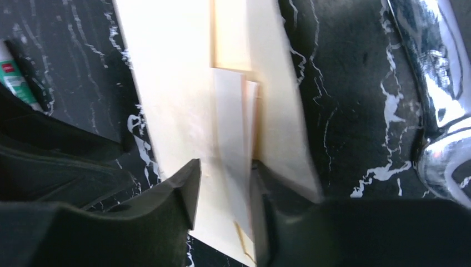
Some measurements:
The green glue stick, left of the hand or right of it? left
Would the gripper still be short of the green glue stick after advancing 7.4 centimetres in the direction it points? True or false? true
